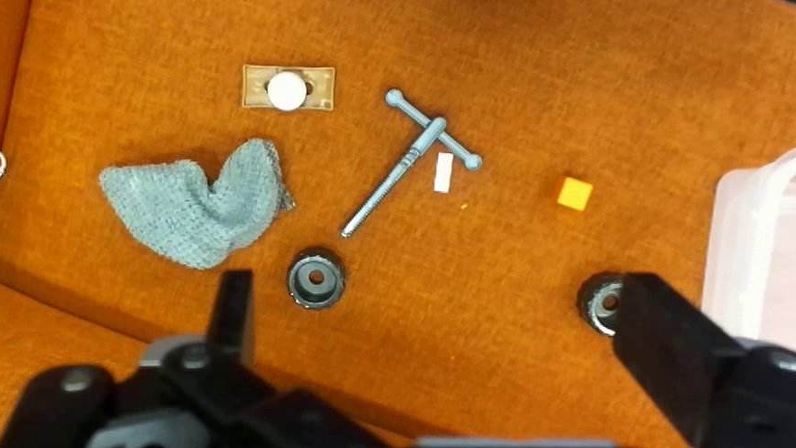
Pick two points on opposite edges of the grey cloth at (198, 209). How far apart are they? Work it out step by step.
True size ≈ 17.0 cm
Edge pixels: (124, 224), (288, 192)
Apparent size = √((288 − 124)² + (224 − 192)²) = 167 px
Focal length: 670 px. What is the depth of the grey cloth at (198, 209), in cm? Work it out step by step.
Distance from the camera = focal length × true size / apparent size = 670 × 17.0 / 167 = 68.2 cm
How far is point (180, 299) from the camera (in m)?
0.746
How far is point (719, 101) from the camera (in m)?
0.633
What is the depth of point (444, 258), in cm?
68.3
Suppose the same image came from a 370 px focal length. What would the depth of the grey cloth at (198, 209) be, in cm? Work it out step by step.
Distance from the camera = focal length × true size / apparent size = 370 × 17.0 / 167 = 37.7 cm
